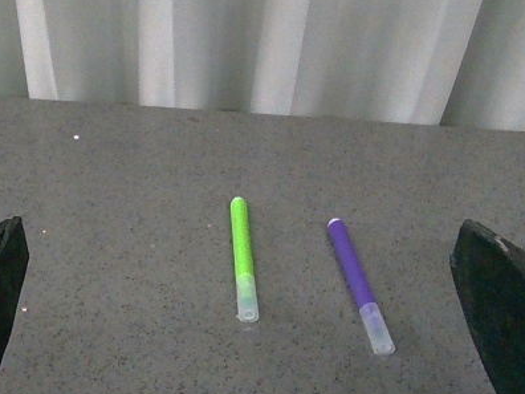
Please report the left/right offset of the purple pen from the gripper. Right by 13.4 centimetres
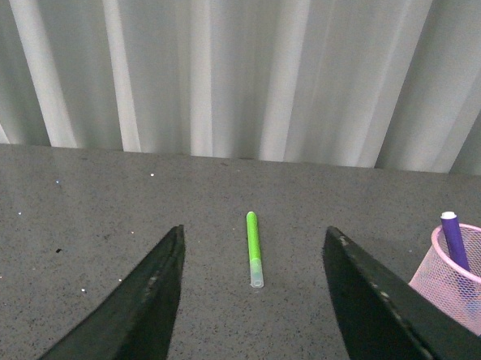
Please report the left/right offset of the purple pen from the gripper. Right by 24.3 centimetres
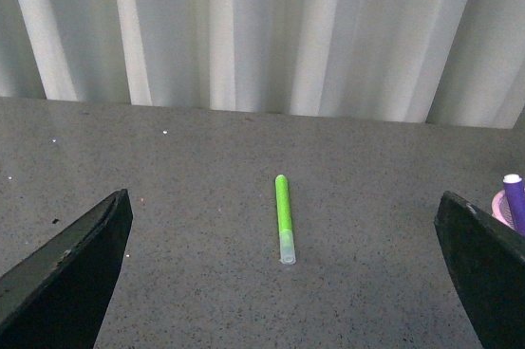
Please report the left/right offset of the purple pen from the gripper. Right by 24.8 centimetres
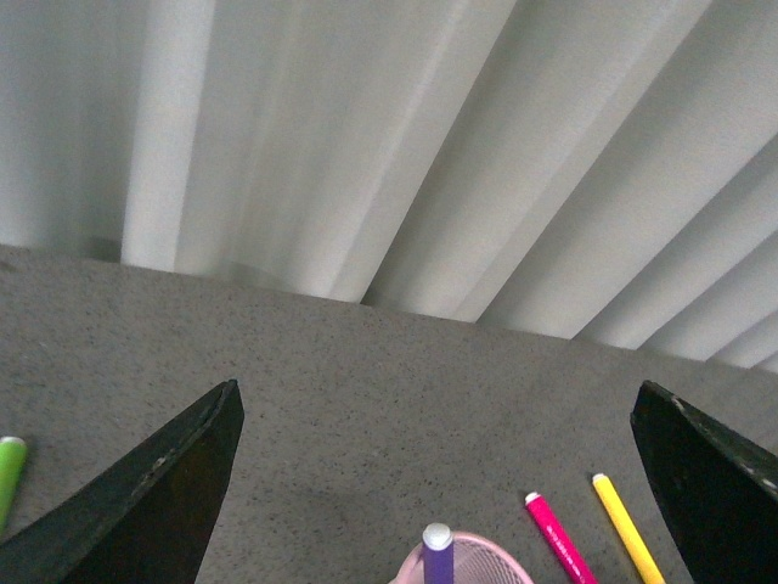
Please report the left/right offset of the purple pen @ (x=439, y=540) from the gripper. Right by 1.6 centimetres
